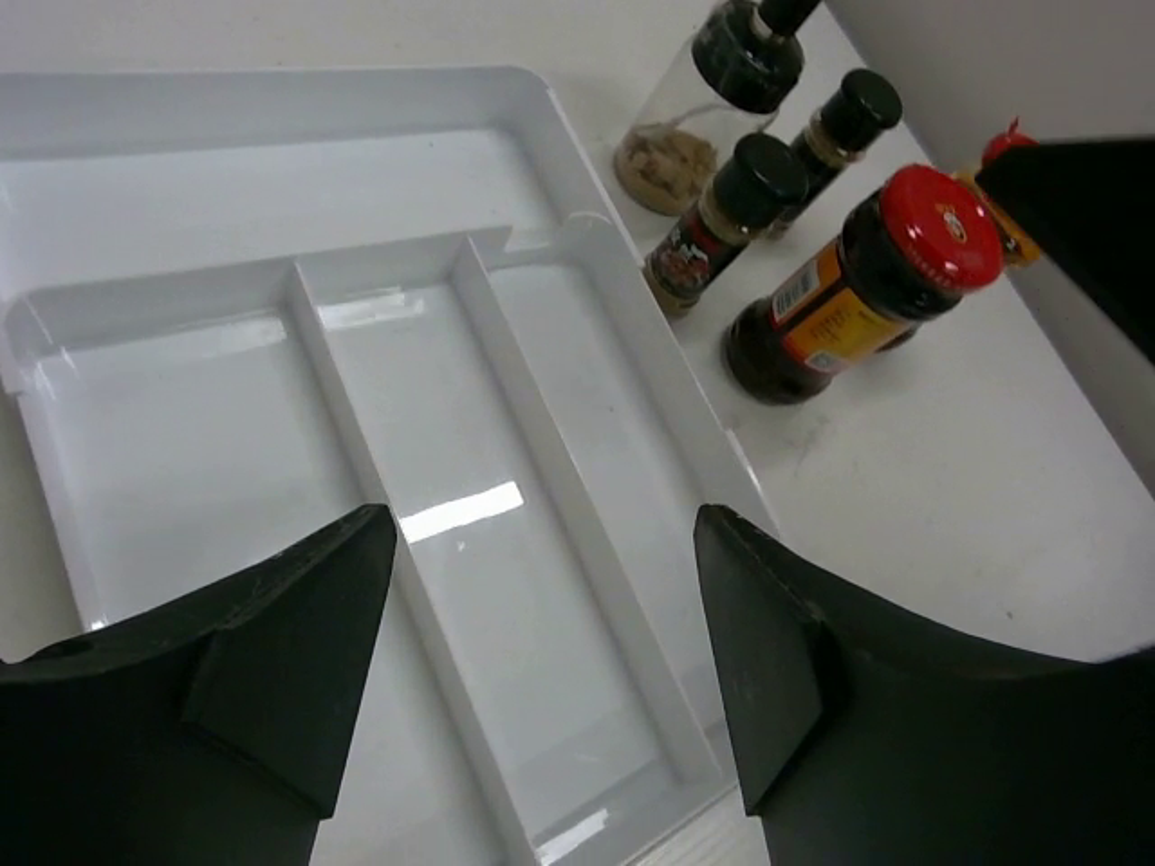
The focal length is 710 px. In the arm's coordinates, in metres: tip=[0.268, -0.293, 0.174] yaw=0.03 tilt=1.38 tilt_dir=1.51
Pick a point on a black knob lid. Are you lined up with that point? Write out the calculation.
Black knob lid: at (863, 109)
Going straight down, the gripper lands at: (396, 651)
Offset right in the picture ≈ 0.204 m
Offset up in the picture ≈ 0.285 m
Picture right, in the arm's axes = (cos(yaw), sin(yaw)) = (cos(0.03), sin(0.03)) = (1.000, 0.030)
Picture up, in the arm's axes = (-sin(yaw), cos(yaw)) = (-0.030, 1.000)
Move = offset right × picture right + offset up × picture up = 0.204 × (1.000, 0.030) + 0.285 × (-0.030, 1.000) = (0.195, 0.291) m
New position = tip + move = (0.268, -0.293) + (0.195, 0.291) = (0.463, -0.002) m
Length of the move = √(0.195² + 0.291²) = 0.350 m
Lined up (within 0.02 m)? 0.350 ≥ 0.02, so no
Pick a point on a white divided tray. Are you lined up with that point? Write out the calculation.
White divided tray: at (302, 296)
Going straight down, the gripper lands at: (396, 651)
Offset right in the picture ≈ -0.059 m
Offset up in the picture ≈ 0.135 m
Picture right, in the arm's axes = (cos(yaw), sin(yaw)) = (cos(0.03), sin(0.03)) = (1.000, 0.030)
Picture up, in the arm's axes = (-sin(yaw), cos(yaw)) = (-0.030, 1.000)
Move = offset right × picture right + offset up × picture up = -0.059 × (1.000, 0.030) + 0.135 × (-0.030, 1.000) = (-0.063, 0.133) m
New position = tip + move = (0.268, -0.293) + (-0.063, 0.133) = (0.205, -0.160) m
Length of the move = √((-0.063)² + 0.133²) = 0.147 m
Lined up (within 0.02 m)? 0.147 ≥ 0.02, so no
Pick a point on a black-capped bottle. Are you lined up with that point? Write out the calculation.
Black-capped bottle: at (760, 181)
Going straight down, the gripper lands at: (396, 651)
Offset right in the picture ≈ 0.123 m
Offset up in the picture ≈ 0.197 m
Picture right, in the arm's axes = (cos(yaw), sin(yaw)) = (cos(0.03), sin(0.03)) = (1.000, 0.030)
Picture up, in the arm's axes = (-sin(yaw), cos(yaw)) = (-0.030, 1.000)
Move = offset right × picture right + offset up × picture up = 0.123 × (1.000, 0.030) + 0.197 × (-0.030, 1.000) = (0.117, 0.201) m
New position = tip + move = (0.268, -0.293) + (0.117, 0.201) = (0.385, -0.092) m
Length of the move = √(0.117² + 0.201²) = 0.233 m
Lined up (within 0.02 m)? 0.233 ≥ 0.02, so no
